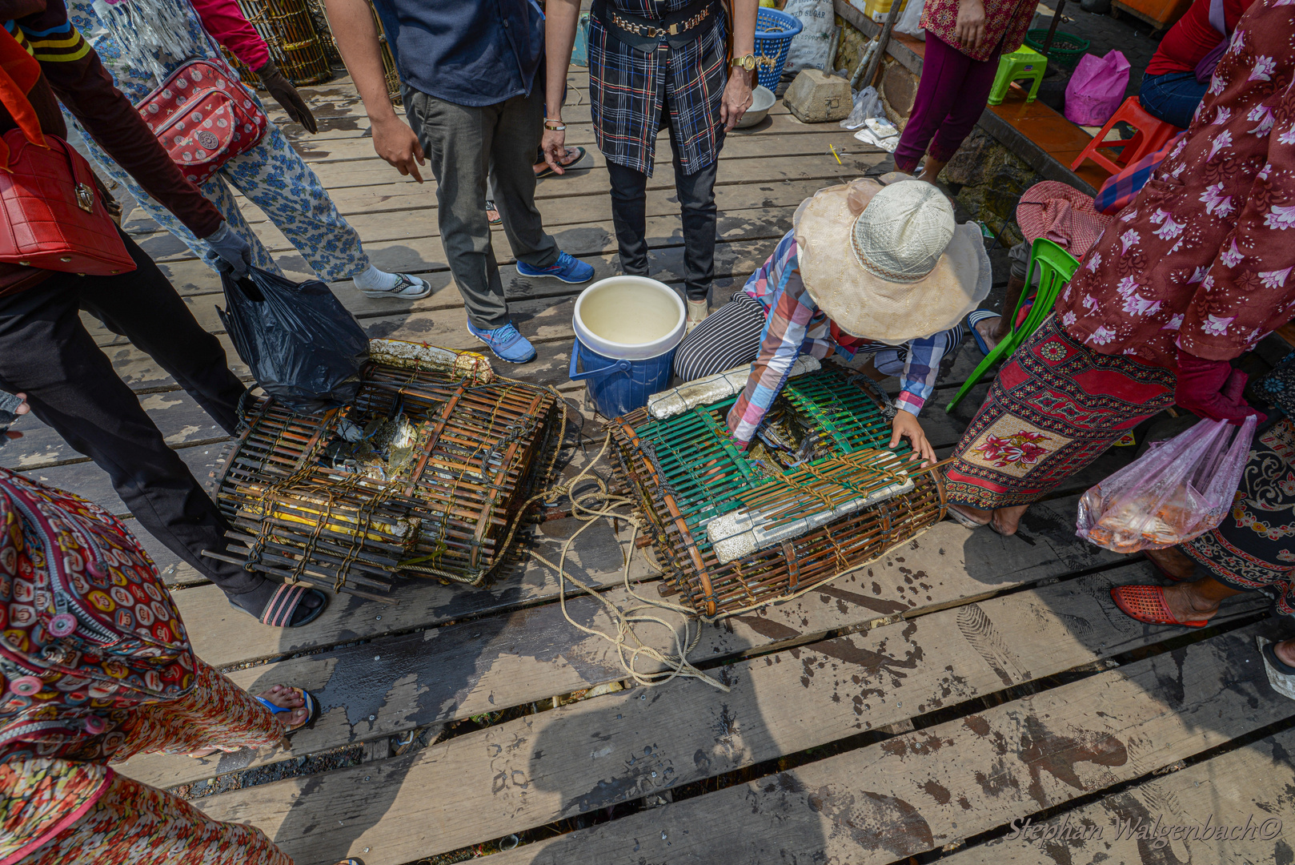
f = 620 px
Which is farther out, the woman wearing straw hat at 851,299 or the striped trousers at 747,335? -> the striped trousers
Guess how far the gray trousers at 464,191 is from the lens. (in m) -> roughly 1.69 m
